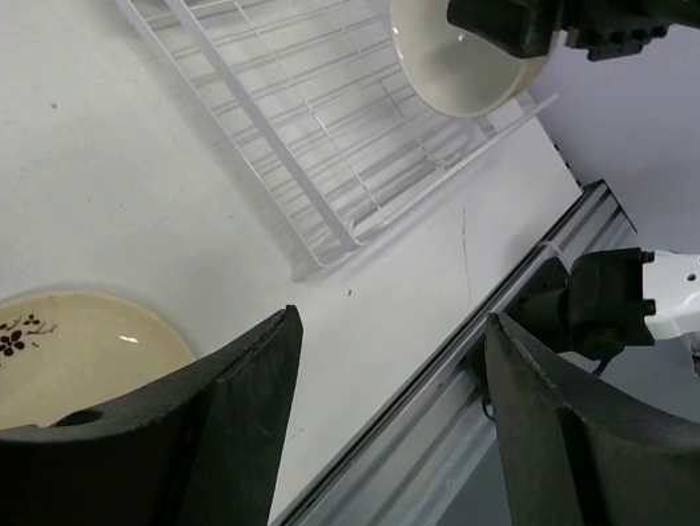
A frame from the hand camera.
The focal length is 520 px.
How far is the small bowl near x=462, y=75 from the end effector fingertips?
A. 232 mm
B. 114 mm
A
Is the gripper to the left of the dish rack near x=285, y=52 in the image?
A. Yes
B. No
B
How far do I need to slide sideways to line up with the cream plate near x=65, y=352?
A. right 207 mm
B. left 207 mm
B
